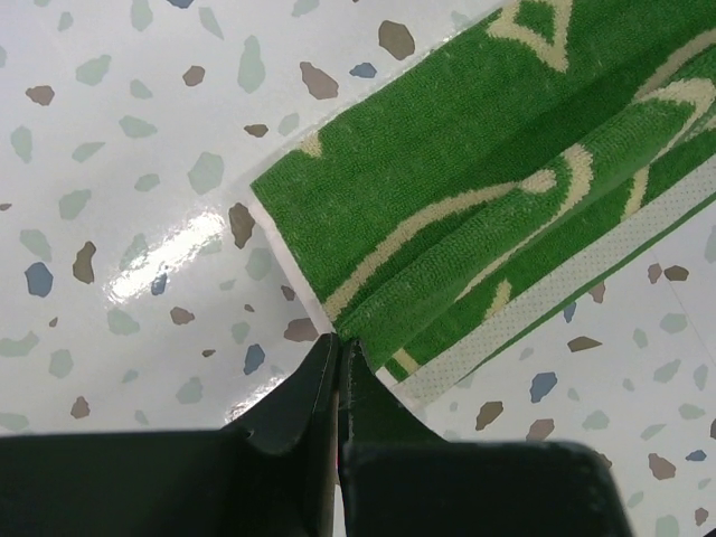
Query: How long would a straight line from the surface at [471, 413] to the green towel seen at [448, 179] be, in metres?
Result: Between the surface at [471, 413] and the green towel seen at [448, 179], the distance is 0.120 m.
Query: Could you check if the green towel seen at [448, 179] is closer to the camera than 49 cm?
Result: yep
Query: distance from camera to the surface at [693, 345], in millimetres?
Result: Looking through the camera, the surface at [693, 345] is about 234 mm away.
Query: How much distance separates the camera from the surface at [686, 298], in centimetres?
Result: Measured from the camera, the surface at [686, 298] is 23.0 cm away.
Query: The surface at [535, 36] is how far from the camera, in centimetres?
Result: The surface at [535, 36] is at a depth of 19.3 cm.
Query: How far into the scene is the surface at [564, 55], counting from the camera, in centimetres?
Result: The surface at [564, 55] sits 19.5 cm from the camera.
